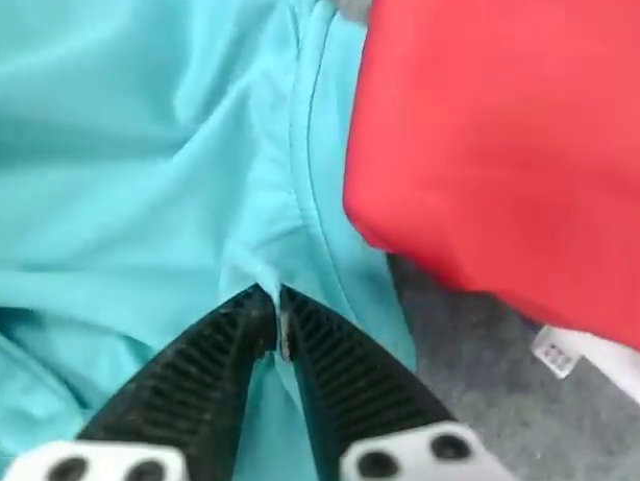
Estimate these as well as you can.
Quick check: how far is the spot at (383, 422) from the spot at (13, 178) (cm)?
I get 13.5 cm.

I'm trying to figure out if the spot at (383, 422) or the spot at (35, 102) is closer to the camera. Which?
The spot at (383, 422) sits closer.

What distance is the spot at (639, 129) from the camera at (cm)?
It's 13.0 cm away.

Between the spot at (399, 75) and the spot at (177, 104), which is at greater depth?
My answer is the spot at (177, 104).

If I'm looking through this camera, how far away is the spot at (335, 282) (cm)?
It's about 16.1 cm away.

